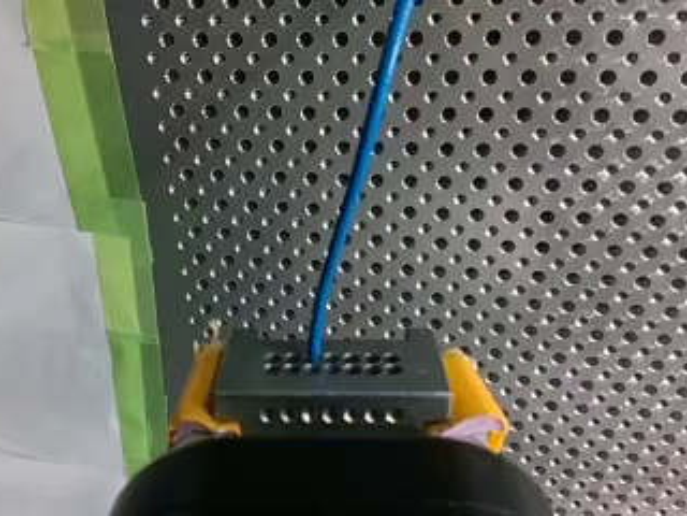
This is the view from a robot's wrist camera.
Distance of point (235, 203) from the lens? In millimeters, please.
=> 411 mm
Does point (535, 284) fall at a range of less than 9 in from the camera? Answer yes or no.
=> no
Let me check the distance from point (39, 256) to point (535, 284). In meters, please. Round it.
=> 0.34 m
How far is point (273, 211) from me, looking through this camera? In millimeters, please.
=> 410 mm
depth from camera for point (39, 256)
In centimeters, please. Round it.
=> 46 cm
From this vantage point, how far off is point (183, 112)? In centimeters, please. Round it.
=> 39 cm
